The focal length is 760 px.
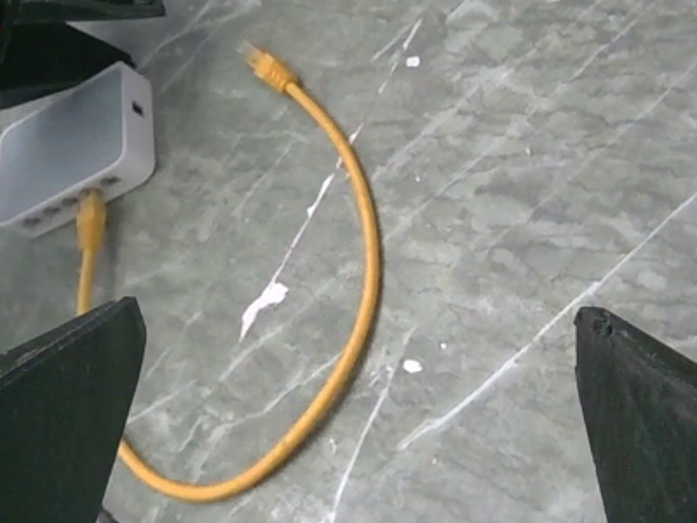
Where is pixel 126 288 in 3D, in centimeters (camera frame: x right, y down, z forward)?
(-11.6, 1.4, 40.4)

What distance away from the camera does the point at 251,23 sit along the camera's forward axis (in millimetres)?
414

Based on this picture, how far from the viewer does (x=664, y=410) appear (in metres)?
0.099

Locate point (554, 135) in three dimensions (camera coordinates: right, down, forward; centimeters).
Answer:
(8.5, -5.2, 30.4)

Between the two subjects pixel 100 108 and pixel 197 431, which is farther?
pixel 100 108

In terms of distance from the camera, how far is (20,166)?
0.447 m

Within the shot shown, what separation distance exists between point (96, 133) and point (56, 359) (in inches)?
13.11

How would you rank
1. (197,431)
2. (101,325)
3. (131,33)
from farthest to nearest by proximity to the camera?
1. (131,33)
2. (197,431)
3. (101,325)

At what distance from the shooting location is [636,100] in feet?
0.952

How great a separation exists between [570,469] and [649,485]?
17.0cm

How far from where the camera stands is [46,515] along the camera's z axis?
0.369 ft

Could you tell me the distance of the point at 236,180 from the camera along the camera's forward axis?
386mm

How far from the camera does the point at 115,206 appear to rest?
0.426 meters

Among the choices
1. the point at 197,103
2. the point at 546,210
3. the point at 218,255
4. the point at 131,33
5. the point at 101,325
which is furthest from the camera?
the point at 131,33

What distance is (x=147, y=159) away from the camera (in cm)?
41.5

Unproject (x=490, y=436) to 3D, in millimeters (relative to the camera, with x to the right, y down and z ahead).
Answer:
(53, 65, 283)

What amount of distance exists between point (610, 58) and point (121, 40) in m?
0.305

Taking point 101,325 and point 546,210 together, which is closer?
point 101,325

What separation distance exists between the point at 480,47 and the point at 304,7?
111mm

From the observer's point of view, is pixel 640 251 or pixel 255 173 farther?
pixel 255 173

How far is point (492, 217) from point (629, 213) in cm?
5.5

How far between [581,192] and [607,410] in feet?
0.595

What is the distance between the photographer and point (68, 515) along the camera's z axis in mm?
121
